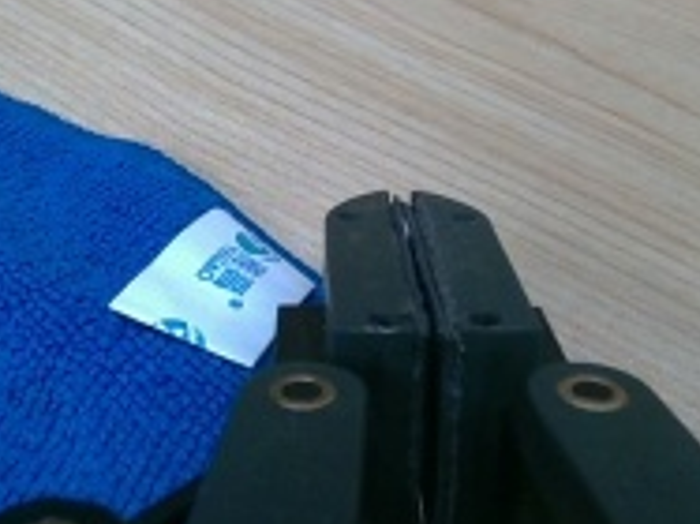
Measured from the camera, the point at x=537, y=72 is 15.4 centimeters away.
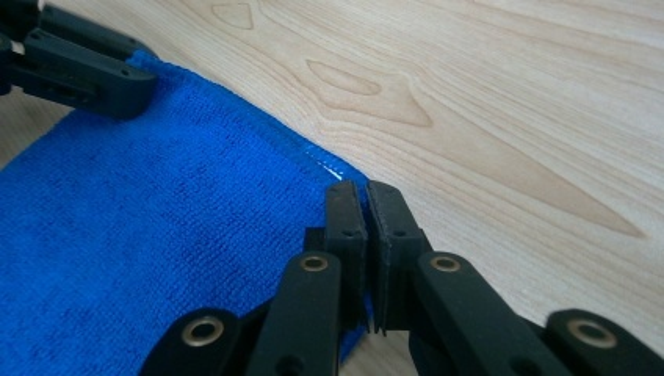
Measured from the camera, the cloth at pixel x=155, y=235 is 10.0 centimeters away.
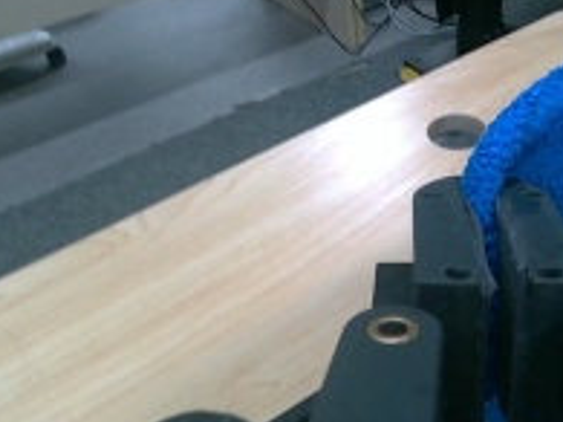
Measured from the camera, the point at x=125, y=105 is 172.9 centimeters away.
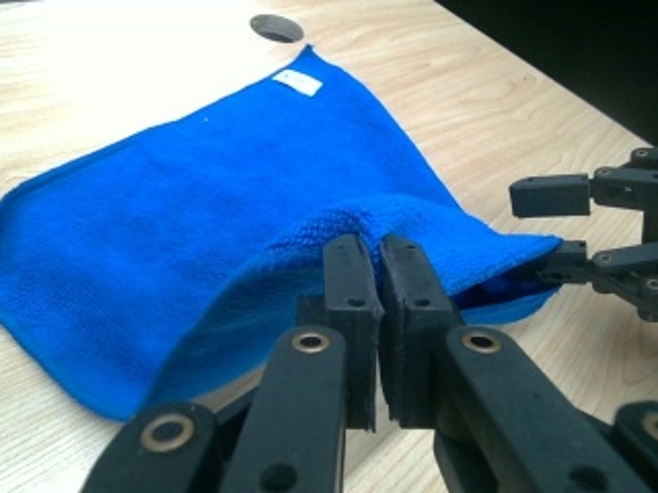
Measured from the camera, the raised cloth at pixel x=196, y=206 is 24.8 centimeters away.
